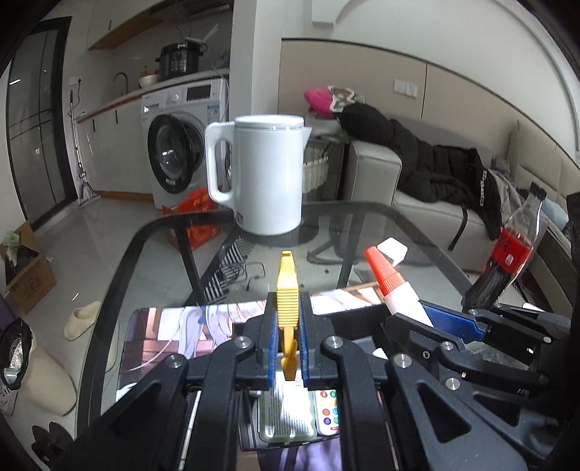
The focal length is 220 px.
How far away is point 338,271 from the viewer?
0.366m

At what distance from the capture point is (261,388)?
67 mm

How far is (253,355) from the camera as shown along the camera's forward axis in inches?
3.01

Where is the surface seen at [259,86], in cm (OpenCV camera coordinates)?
(-15.9, -83.1, 98.5)

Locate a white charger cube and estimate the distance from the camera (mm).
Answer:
[391,249], 385 mm

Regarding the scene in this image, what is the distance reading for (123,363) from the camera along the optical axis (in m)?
0.191

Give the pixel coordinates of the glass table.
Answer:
(363, 221)

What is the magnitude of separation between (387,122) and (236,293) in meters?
1.059

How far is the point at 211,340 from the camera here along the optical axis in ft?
0.804

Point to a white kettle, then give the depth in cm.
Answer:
(266,173), 38.2 cm

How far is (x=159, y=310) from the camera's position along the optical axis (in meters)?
0.269

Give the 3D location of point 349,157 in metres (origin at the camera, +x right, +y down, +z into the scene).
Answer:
(0.311, -0.430, 1.062)

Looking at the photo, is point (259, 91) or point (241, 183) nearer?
point (241, 183)

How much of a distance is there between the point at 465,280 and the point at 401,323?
14.77 inches

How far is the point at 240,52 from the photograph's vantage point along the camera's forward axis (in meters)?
0.784

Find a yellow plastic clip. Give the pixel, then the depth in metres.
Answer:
(287, 290), 0.101 metres

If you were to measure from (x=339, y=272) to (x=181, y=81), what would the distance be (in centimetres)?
129.2

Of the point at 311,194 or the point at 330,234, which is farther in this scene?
the point at 311,194

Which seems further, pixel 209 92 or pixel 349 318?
pixel 209 92

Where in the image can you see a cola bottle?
(507, 249)

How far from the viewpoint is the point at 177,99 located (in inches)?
36.45

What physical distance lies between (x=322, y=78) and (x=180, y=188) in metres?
1.169

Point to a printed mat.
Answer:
(174, 333)
